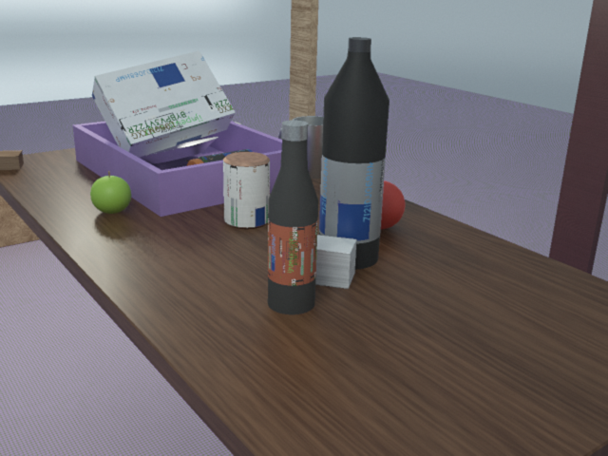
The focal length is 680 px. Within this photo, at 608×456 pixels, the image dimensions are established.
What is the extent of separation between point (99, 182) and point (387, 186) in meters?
0.469

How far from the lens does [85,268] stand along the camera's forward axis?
3.072ft

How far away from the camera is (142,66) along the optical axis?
4.343 feet

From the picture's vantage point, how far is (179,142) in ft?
4.413

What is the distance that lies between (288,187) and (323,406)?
25.2 cm

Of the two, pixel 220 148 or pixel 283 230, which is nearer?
pixel 283 230

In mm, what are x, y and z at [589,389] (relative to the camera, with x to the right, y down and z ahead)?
(295, 166, 699)

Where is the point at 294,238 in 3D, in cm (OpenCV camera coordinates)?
(-1.1, 1.3, 79.2)

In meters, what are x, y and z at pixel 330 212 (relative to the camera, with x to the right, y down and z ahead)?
(0.036, -0.022, 0.935)

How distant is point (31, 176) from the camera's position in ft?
4.315

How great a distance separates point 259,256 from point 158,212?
239 millimetres

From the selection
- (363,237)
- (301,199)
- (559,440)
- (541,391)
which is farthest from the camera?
(363,237)

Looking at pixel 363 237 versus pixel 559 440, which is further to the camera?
pixel 363 237

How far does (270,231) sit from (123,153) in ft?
1.672

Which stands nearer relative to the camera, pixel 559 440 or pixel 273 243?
pixel 559 440

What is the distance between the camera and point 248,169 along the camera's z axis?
1.045 metres

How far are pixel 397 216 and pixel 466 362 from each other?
371mm

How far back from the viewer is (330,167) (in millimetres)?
914

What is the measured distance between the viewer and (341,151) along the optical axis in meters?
0.895

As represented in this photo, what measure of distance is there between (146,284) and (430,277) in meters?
0.385

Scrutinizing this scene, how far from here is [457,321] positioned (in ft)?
2.701

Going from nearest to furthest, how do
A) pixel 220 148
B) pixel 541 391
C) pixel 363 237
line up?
pixel 541 391 → pixel 363 237 → pixel 220 148

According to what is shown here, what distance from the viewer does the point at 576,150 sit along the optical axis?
227.6 cm
